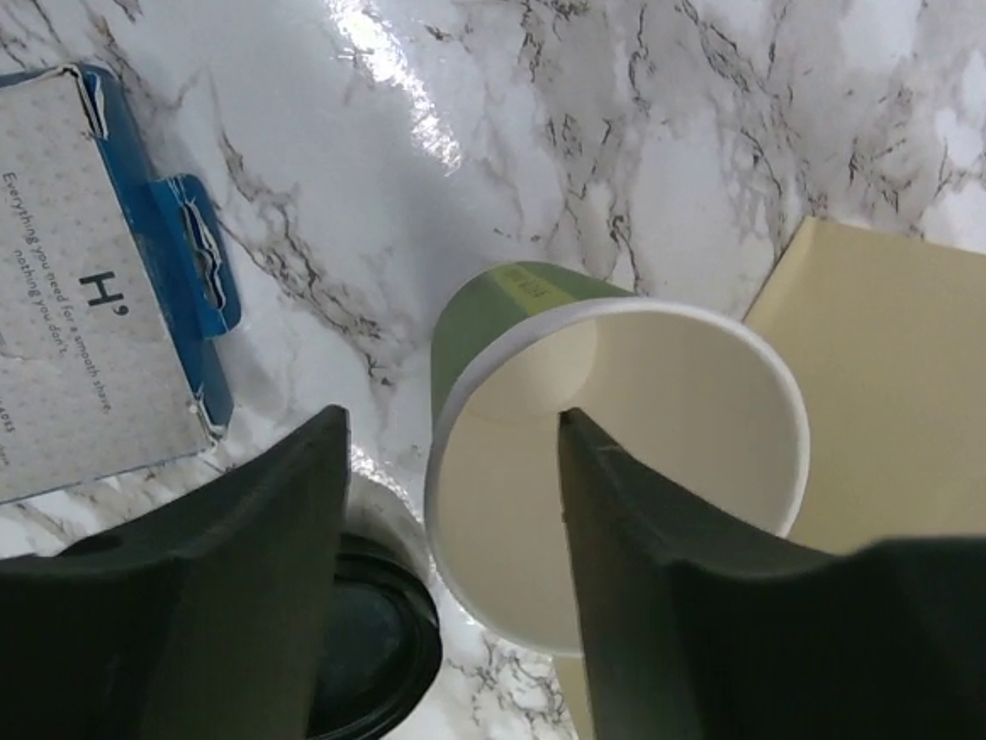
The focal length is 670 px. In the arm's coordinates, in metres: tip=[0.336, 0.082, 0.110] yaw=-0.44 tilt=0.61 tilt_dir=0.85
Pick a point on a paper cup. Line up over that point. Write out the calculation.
Paper cup: at (486, 510)
Going straight down, the gripper lands at: (413, 319)
Offset right in the image ≈ 0.012 m
Offset up in the image ≈ -0.034 m
Image right, in the arm's axes = (cos(yaw), sin(yaw)) = (cos(-0.44), sin(-0.44)) = (0.905, -0.426)
Image up, in the arm's axes = (-sin(yaw), cos(yaw)) = (0.426, 0.905)
Move = offset right · image right + offset up · image up = 0.012 · (0.905, -0.426) + (-0.034) · (0.426, 0.905) = (-0.004, -0.036) m
Target = tip + move = (0.336, 0.082) + (-0.004, -0.036) = (0.332, 0.046) m
Distance to move = √((-0.004)² + (-0.036)²) = 0.036 m
Already lined up (within 0.02 m)? 0.036 ≥ 0.02, so no
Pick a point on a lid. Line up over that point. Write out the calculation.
Lid: at (384, 647)
Going straight down, the gripper lands at: (413, 319)
Offset right in the image ≈ -0.016 m
Offset up in the image ≈ -0.129 m
Image right, in the arm's axes = (cos(yaw), sin(yaw)) = (cos(-0.44), sin(-0.44)) = (0.905, -0.426)
Image up, in the arm's axes = (-sin(yaw), cos(yaw)) = (0.426, 0.905)
Move = offset right · image right + offset up · image up = -0.016 · (0.905, -0.426) + (-0.129) · (0.426, 0.905) = (-0.069, -0.110) m
Target = tip + move = (0.336, 0.082) + (-0.069, -0.110) = (0.267, -0.028) m
Distance to move = √((-0.069)² + (-0.110)²) = 0.130 m
Already lined up (within 0.02 m)? 0.130 ≥ 0.02, so no
